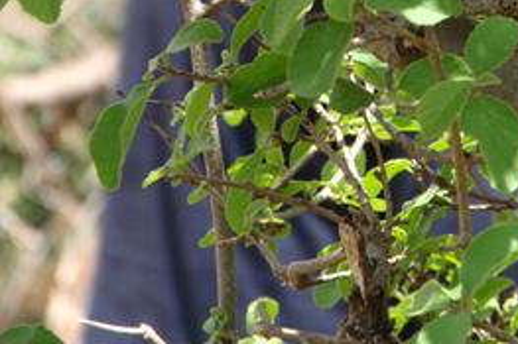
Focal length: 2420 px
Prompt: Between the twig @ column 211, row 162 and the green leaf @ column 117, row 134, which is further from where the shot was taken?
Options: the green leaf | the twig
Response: the twig

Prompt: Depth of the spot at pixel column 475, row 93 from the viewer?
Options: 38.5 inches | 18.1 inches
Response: 38.5 inches

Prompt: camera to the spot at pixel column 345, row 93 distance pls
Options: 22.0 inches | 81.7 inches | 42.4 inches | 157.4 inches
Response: 42.4 inches

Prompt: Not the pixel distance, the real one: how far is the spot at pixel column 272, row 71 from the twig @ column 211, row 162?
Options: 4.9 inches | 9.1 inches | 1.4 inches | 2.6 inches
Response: 9.1 inches

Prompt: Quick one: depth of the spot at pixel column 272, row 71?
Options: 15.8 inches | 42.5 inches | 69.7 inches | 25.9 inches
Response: 42.5 inches

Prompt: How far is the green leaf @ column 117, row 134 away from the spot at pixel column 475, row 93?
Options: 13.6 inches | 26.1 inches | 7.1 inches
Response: 7.1 inches

